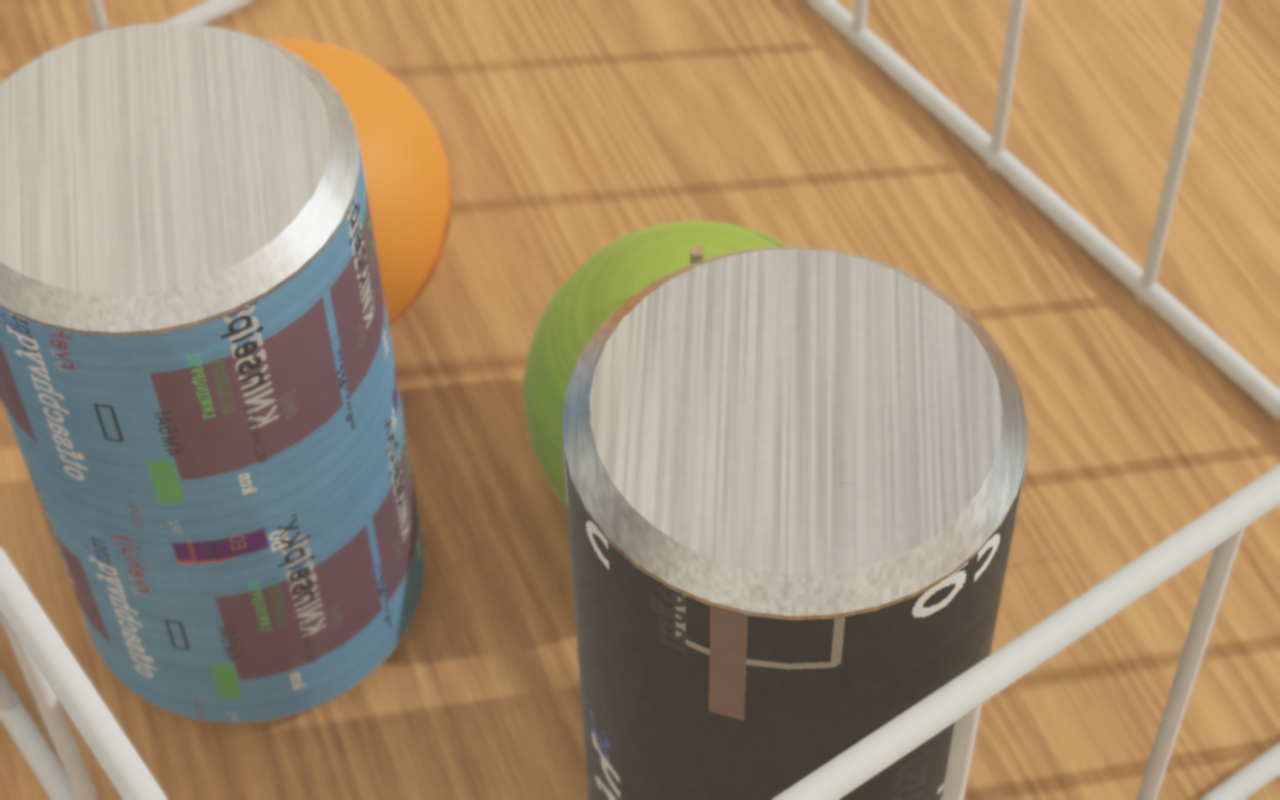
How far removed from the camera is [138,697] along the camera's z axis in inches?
17.38

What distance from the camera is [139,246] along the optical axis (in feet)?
1.142

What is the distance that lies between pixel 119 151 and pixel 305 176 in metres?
0.030

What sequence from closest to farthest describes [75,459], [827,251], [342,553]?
[827,251] < [75,459] < [342,553]

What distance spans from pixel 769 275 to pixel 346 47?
0.772 ft

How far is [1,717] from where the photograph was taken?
1.426 ft

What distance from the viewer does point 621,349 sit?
0.334 metres

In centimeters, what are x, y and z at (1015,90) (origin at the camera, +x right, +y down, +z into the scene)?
(8.7, -7.1, 53.8)

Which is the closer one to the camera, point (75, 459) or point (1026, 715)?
point (75, 459)

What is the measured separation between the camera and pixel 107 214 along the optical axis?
13.86 inches

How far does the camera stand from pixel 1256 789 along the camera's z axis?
0.421 m

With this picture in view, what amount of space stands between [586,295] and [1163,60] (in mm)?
185

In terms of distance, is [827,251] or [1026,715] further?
[1026,715]

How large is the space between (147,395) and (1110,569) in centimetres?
19.8

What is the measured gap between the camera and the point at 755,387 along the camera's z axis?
0.329 meters

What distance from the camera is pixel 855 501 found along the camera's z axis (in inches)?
12.48

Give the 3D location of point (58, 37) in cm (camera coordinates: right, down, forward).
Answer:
(-13.8, -8.6, 55.4)

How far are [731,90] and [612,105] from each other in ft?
0.091

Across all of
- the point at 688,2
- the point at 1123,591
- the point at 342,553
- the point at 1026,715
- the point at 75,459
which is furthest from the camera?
the point at 688,2

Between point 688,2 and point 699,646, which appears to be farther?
point 688,2

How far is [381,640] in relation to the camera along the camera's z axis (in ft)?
1.427

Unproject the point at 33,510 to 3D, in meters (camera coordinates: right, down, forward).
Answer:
(-0.122, 0.022, 0.469)

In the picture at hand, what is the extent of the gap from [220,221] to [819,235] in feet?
0.624
